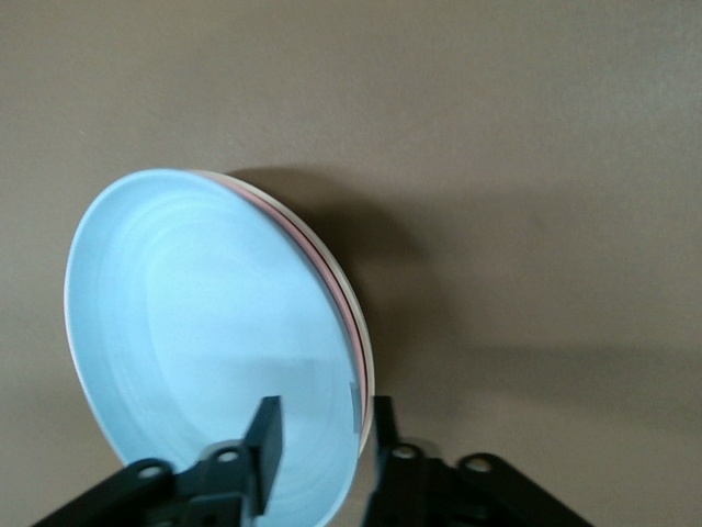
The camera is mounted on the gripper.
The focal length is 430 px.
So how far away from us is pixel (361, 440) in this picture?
about 7.3 in
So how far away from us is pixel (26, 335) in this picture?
about 13.1 in
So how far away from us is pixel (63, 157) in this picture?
about 10.9 in
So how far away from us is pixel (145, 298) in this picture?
about 9.4 in
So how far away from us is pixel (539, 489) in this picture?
about 3.9 in
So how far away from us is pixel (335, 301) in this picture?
about 6.9 in
